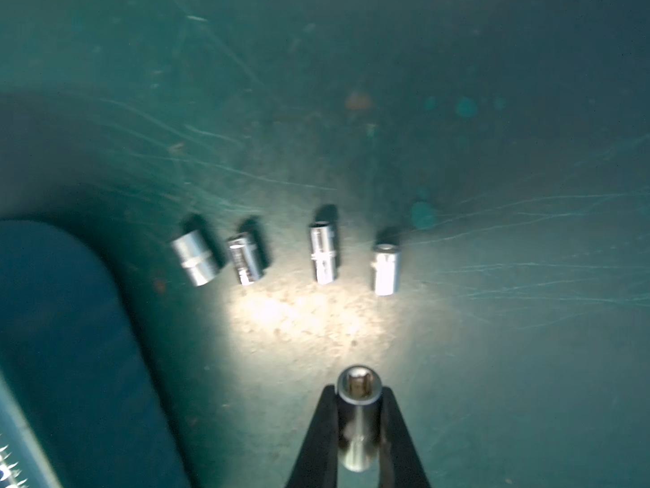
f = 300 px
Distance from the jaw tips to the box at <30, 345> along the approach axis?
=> Roughly 0.017m.
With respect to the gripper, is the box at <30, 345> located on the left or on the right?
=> Left.
